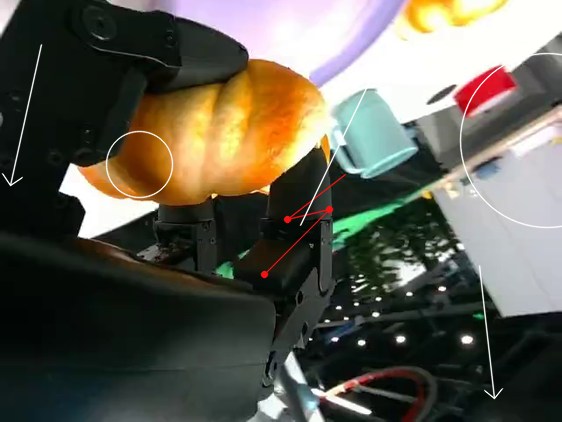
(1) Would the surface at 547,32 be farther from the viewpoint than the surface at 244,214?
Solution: no
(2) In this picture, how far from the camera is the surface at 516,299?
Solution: 2.15 meters
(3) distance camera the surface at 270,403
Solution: 1.51 meters
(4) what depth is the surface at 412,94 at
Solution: 0.53 meters
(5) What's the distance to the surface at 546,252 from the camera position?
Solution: 1.92 meters
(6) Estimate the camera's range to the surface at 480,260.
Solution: 2.30 meters
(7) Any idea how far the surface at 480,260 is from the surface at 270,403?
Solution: 1.69 meters
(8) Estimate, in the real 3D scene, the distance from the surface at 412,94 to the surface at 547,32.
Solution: 0.26 meters
